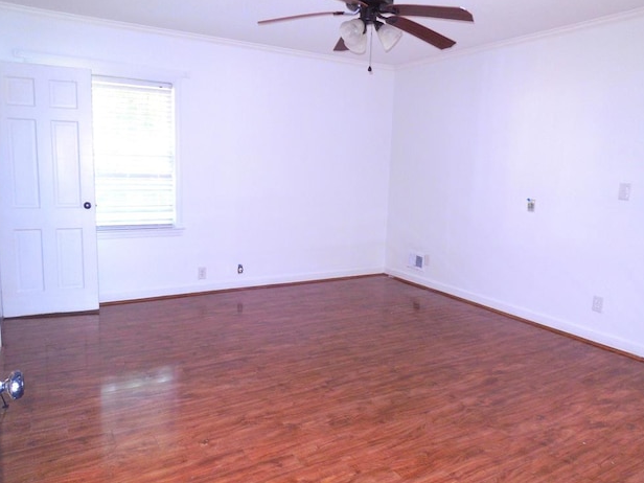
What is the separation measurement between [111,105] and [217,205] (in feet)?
4.55

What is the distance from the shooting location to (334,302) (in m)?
5.05

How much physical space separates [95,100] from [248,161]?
1566 mm

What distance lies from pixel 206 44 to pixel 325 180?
6.43 feet

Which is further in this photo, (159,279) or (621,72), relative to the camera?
(159,279)

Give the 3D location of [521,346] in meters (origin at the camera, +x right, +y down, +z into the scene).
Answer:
(1.62, 0.85, 3.94)

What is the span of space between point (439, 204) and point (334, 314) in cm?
187

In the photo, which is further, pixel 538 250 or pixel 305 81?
pixel 305 81

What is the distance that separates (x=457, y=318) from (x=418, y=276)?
1267 millimetres

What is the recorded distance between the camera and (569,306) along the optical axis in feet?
13.9

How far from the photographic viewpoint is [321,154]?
5.71 meters

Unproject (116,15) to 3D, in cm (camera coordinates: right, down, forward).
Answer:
(-178, -196, 421)

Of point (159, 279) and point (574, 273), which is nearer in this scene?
point (574, 273)

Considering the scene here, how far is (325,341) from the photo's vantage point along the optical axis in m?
3.94

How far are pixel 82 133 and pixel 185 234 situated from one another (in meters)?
1.36

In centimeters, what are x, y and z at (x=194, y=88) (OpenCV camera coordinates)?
(-127, -154, 487)

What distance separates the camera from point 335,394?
9.99 feet

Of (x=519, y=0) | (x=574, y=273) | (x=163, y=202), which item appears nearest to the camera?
(x=519, y=0)

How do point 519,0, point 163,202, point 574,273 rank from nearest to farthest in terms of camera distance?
point 519,0
point 574,273
point 163,202

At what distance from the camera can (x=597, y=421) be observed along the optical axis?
9.17 feet

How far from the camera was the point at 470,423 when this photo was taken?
8.98 feet

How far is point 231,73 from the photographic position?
16.6 ft

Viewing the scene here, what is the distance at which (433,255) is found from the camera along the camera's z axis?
18.5 feet
